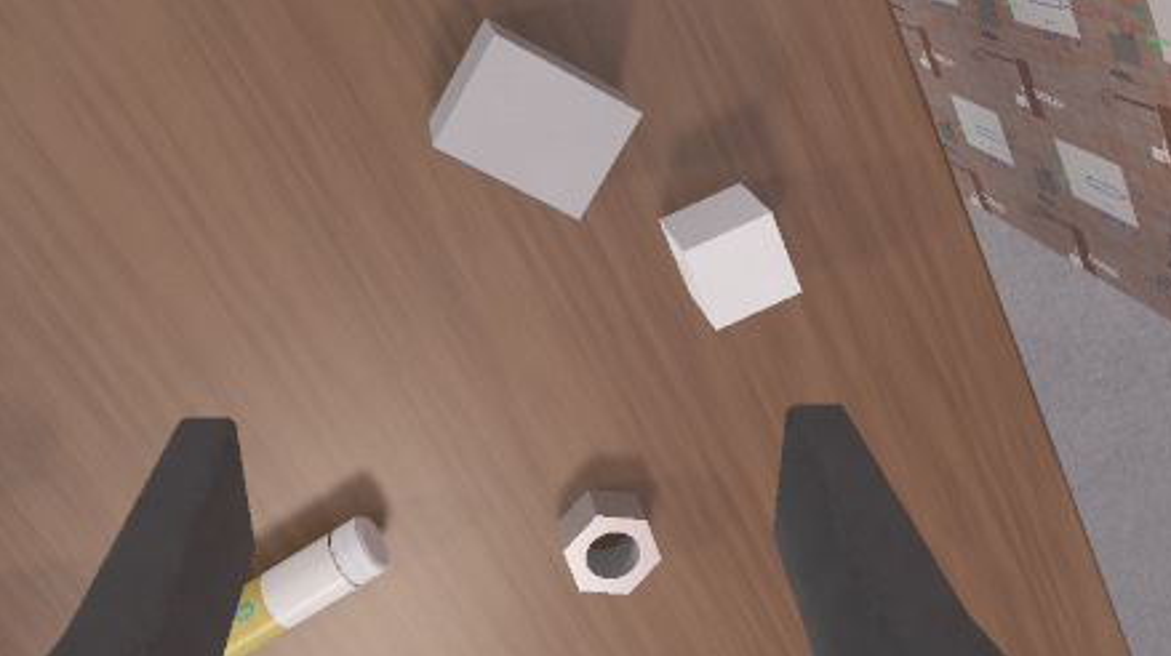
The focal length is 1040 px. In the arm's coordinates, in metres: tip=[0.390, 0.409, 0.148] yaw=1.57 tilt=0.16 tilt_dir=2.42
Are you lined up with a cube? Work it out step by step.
Cube: pixel (732, 254)
Where the gripper would land: (442, 135)
Error right in the picture ≈ 0.072 m
Error up in the picture ≈ -0.029 m
Picture right, in the arm's axes = (cos(yaw), sin(yaw)) = (cos(1.57), sin(1.57)) = (0.001, 1.000)
Picture up, in the arm's axes = (-sin(yaw), cos(yaw)) = (-1.000, 0.001)
Move = error right × picture right + error up × picture up = 0.072 × (0.001, 1.000) + (-0.029) × (-1.000, 0.001) = (0.029, 0.072) m
Target = tip + move = (0.390, 0.409) + (0.029, 0.072) = (0.419, 0.481) m
Distance to move = √(0.029² + 0.072²) = 0.078 m
Lined up (within 0.02 m)? 0.078 ≥ 0.02, so no
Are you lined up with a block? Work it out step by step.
Block: pixel (532, 121)
Where the gripper would land: (442, 135)
Error right in the picture ≈ 0.021 m
Error up in the picture ≈ 0.009 m
Picture right, in the arm's axes = (cos(yaw), sin(yaw)) = (cos(1.57), sin(1.57)) = (0.001, 1.000)
Picture up, in the arm's axes = (-sin(yaw), cos(yaw)) = (-1.000, 0.001)
Move = error right × picture right + error up × picture up = 0.021 × (0.001, 1.000) + 0.009 × (-1.000, 0.001) = (-0.009, 0.021) m
Target = tip + move = (0.390, 0.409) + (-0.009, 0.021) = (0.381, 0.430) m
Distance to move = √((-0.009)² + 0.021²) = 0.023 m
Lined up (within 0.02 m)? 0.023 ≥ 0.02, so no
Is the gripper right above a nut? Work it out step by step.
Nut: pixel (617, 558)
Where the gripper would land: (442, 135)
Error right in the picture ≈ 0.047 m
Error up in the picture ≈ -0.133 m
Picture right, in the arm's axes = (cos(yaw), sin(yaw)) = (cos(1.57), sin(1.57)) = (0.001, 1.000)
Picture up, in the arm's axes = (-sin(yaw), cos(yaw)) = (-1.000, 0.001)
Move = error right × picture right + error up × picture up = 0.047 × (0.001, 1.000) + (-0.133) × (-1.000, 0.001) = (0.133, 0.047) m
Target = tip + move = (0.390, 0.409) + (0.133, 0.047) = (0.523, 0.456) m
Distance to move = √(0.133² + 0.047²) = 0.141 m
Lined up (within 0.02 m)? 0.141 ≥ 0.02, so no
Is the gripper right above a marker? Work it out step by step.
Marker: pixel (308, 585)
Where the gripper would land: (442, 135)
Error right in the picture ≈ -0.044 m
Error up in the picture ≈ -0.125 m
Picture right, in the arm's axes = (cos(yaw), sin(yaw)) = (cos(1.57), sin(1.57)) = (0.001, 1.000)
Picture up, in the arm's axes = (-sin(yaw), cos(yaw)) = (-1.000, 0.001)
Move = error right × picture right + error up × picture up = -0.044 × (0.001, 1.000) + (-0.125) × (-1.000, 0.001) = (0.125, -0.044) m
Target = tip + move = (0.390, 0.409) + (0.125, -0.044) = (0.515, 0.365) m
Distance to move = √(0.125² + (-0.044)²) = 0.133 m
Lined up (within 0.02 m)? 0.133 ≥ 0.02, so no
